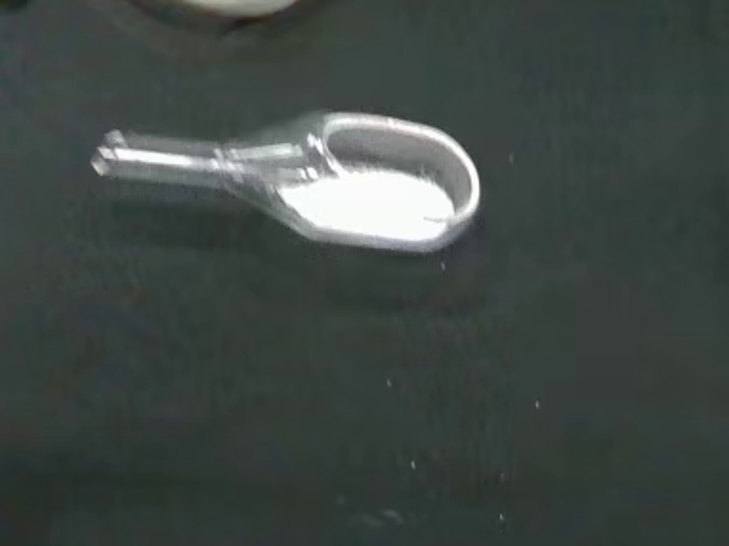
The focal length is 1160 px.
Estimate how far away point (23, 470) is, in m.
0.29
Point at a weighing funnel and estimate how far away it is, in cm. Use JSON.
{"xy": [369, 191], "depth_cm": 33.9}
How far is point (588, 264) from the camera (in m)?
0.34
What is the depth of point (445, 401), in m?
0.31
